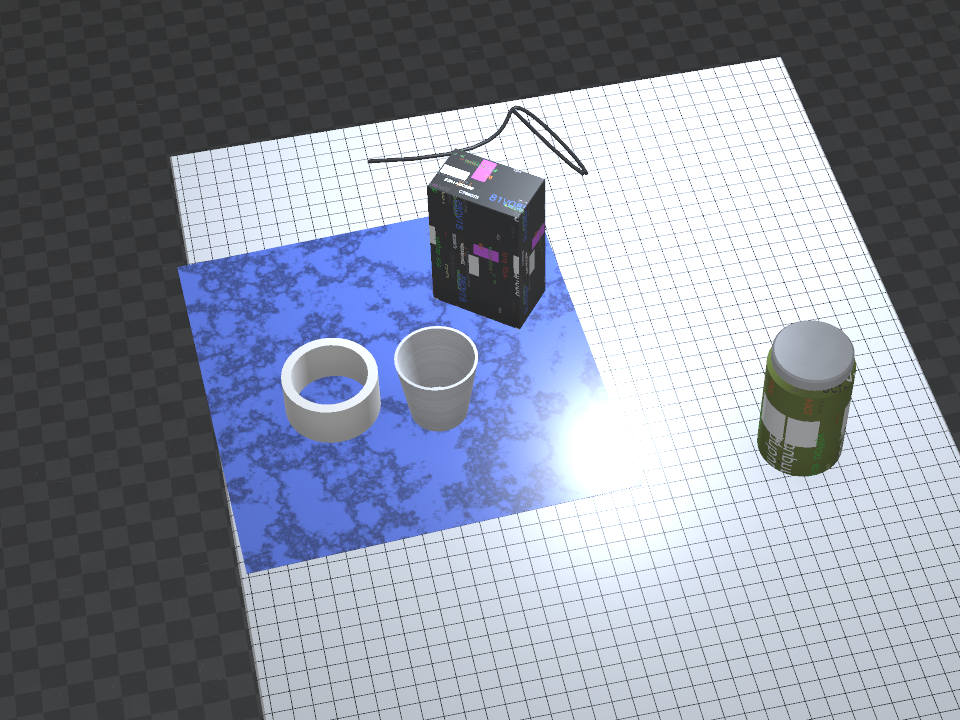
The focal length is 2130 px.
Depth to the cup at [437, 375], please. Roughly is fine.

About 2.1 meters

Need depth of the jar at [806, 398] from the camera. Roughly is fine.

About 2.0 meters

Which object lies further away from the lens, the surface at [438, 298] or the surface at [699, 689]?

The surface at [438, 298]

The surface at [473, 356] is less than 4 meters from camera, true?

Yes

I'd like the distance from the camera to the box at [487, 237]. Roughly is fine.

About 2.1 meters

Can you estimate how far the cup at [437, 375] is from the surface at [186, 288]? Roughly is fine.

About 0.3 meters

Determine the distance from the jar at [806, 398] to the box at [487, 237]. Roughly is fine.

About 0.4 meters

